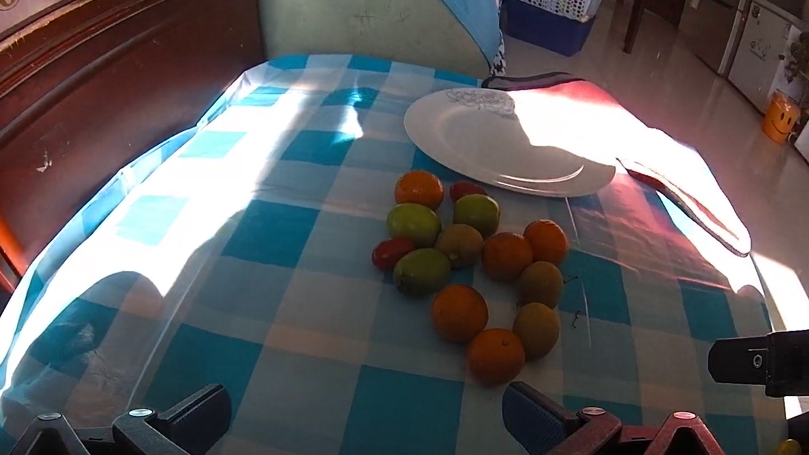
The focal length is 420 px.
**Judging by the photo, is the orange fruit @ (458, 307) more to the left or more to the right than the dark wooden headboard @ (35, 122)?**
right

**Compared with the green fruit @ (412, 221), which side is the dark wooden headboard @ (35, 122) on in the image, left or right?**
left

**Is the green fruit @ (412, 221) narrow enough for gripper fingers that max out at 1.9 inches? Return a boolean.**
true

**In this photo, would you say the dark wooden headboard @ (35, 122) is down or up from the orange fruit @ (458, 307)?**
up

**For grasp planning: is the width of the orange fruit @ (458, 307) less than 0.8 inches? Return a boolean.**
false

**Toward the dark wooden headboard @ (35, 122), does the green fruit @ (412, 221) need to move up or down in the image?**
up

